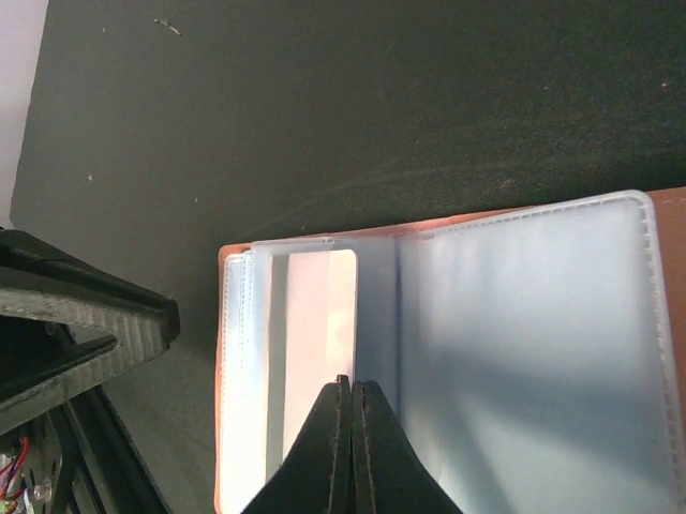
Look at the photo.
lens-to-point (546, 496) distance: 3.5 inches
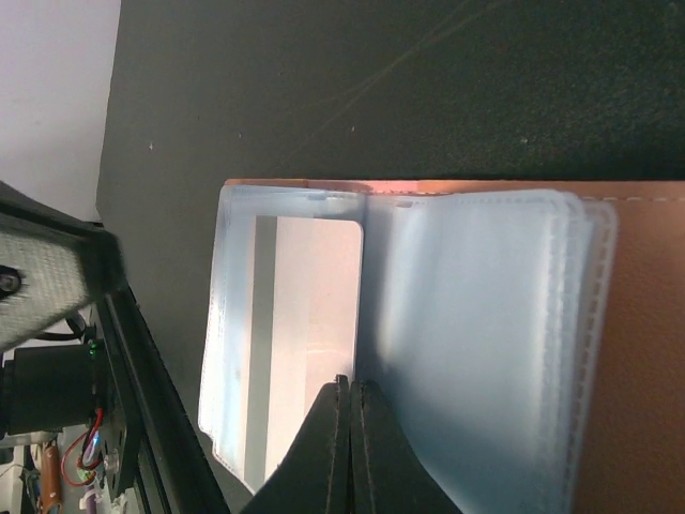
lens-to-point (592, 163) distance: 2.6 inches
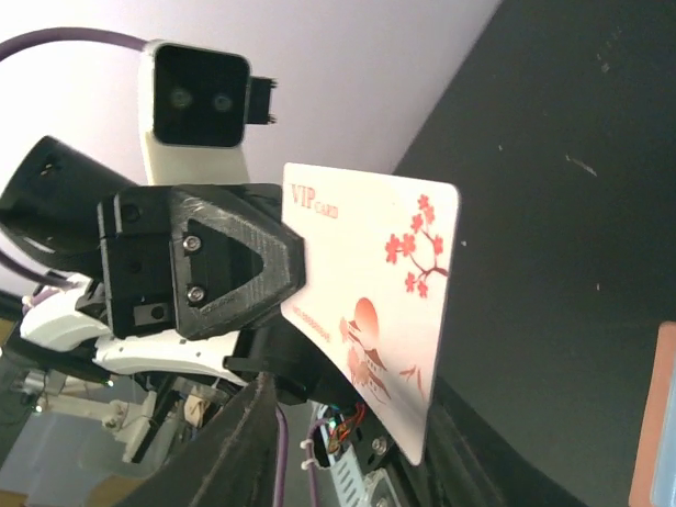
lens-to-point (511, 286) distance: 14.4 inches
